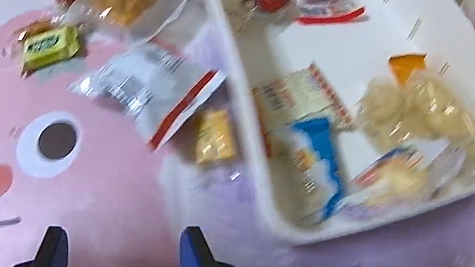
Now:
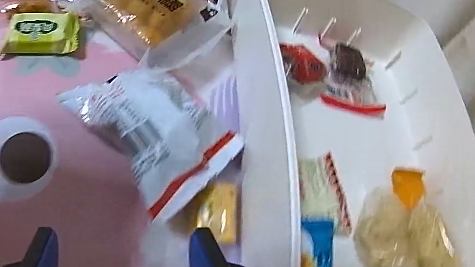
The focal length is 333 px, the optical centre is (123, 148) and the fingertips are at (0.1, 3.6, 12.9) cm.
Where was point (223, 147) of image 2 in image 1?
[207, 83]
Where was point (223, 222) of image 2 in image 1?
[221, 142]
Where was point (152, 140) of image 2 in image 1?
[137, 89]
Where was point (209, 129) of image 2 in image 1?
[188, 72]
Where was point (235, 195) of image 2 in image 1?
[228, 118]
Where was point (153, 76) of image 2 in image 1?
[136, 47]
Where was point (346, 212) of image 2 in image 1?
[341, 108]
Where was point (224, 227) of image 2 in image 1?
[223, 146]
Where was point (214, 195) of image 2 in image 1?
[207, 123]
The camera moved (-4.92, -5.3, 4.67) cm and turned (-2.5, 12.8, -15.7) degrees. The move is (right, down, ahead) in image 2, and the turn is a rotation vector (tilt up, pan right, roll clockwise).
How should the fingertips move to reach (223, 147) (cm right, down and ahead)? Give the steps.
In image 1: (207, 83)
Lens distortion: small
Without the rotation = (207, 83) rotated by (2.5, -12.8, 15.7) degrees = (148, 85)
Shift in x = 148 - 223 = -75 px
Pixels from centre = 148 - 123 = 25 px
Depth = (focal length * move right - pixels from centre * move ahead) / shift = (333 * (-4.92) - 25 * 4.67) / (-75) = (-1638.36 - 116.75) / (-75) = -1755.11 / (-75) = 23.4 cm
Right of the camera ≈ 7.3 cm
Down from the camera ≈ -0.1 cm
From the fingertips = (right, down, depth) - fingertips = (7.3, -0.1, 23.4) - (0.1, 3.6, 12.9) = (7.2, -3.7, 10.5) cm
Would the fingertips close on that exact spot? no
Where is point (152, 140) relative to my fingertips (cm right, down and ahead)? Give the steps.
In image 1: (137, 89)
Lens distortion: small
Without the rotation = (137, 89) rotated by (2.5, -12.8, 15.7) degrees = (81, 69)
Shift in x = 81 - 152 = -71 px
Pixels from centre = 81 - 123 = -42 px
Depth = (focal length * move right - pixels from centre * move ahead) / shift = (333 * (-4.92) - (-42) * 4.67) / (-71) = (-1638.36 - (-196.14)) / (-71) = -1442.22 / (-71) = 20.3 cm
Right of the camera = (x - centre x) * depth / focal length = (152 - 123) * 20.3 / 333 = 1.8 cm
Down from the camera = (y - centre y) * depth / focal length = (140 - 148) * 20.3 / 333 = -0.5 cm
From the fingertips = (right, down, depth) - fingertips = (1.8, -0.5, 20.3) - (0.1, 3.6, 12.9) = (1.7, -4.1, 7.4) cm
Would the fingertips close on that exact spot? no
